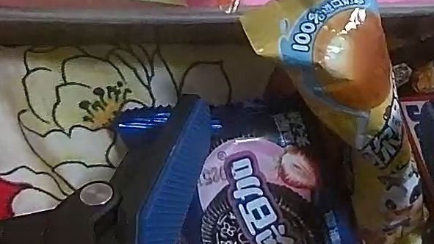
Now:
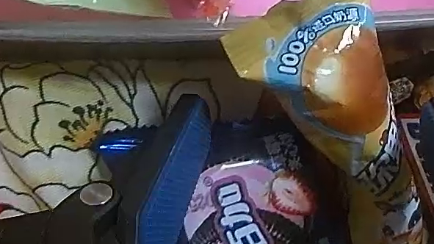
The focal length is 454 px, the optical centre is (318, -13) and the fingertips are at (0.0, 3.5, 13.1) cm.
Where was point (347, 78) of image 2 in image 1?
[354, 55]
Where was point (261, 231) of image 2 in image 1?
[271, 204]
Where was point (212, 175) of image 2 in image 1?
[226, 149]
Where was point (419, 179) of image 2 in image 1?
[419, 163]
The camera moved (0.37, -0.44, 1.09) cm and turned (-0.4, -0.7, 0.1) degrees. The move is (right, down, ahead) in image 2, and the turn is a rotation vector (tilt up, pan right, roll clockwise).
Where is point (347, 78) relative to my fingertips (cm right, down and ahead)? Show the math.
Same point in image 1: (354, 55)
Lens distortion: small
With the camera's turn undone = (354, 55) rotated by (0.4, 0.7, -0.1) degrees = (360, 52)
Parallax in y = 52 - 78 = -26 px
Pixels from centre = 52 - (-13) = 65 px
Depth = (focal length × move down - pixels from centre × move ahead) / parallax = (454 × (-0.44) - 65 × 1.09) / (-26) = (-199.76 - 70.85) / (-26) = -270.61 / (-26) = 10.4 cm
Right of the camera = (x - centre x) × depth / focal length = (347 - 318) × 10.4 / 454 = 0.7 cm
Down from the camera = (y - centre y) × depth / focal length = (78 - (-13)) × 10.4 / 454 = 2.1 cm
From the fingertips = (right, down, depth) - fingertips = (0.7, 2.1, 10.4) - (0.0, 3.5, 13.1) = (0.7, -1.4, -2.7) cm
Between the fingers? no
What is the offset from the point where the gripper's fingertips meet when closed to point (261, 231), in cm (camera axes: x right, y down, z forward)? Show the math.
Same point in image 1: (271, 204)
Lens distortion: too large to triangulate
Depth by eye ≈ 11.3 cm
Right of the camera ≈ -1.6 cm
Down from the camera ≈ 6.8 cm
From the fingertips = (right, down, depth) - fingertips = (-1.6, 6.8, 11.3) - (0.0, 3.5, 13.1) = (-1.6, 3.3, -1.8) cm
Between the fingers? no
